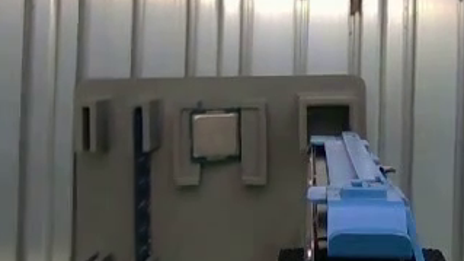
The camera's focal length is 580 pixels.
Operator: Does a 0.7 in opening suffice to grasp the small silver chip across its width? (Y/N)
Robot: N
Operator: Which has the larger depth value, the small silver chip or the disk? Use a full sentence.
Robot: Of the two, the small silver chip and the disk, the farther is the small silver chip.
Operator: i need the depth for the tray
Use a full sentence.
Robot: The tray is at a depth of 16.2 in.
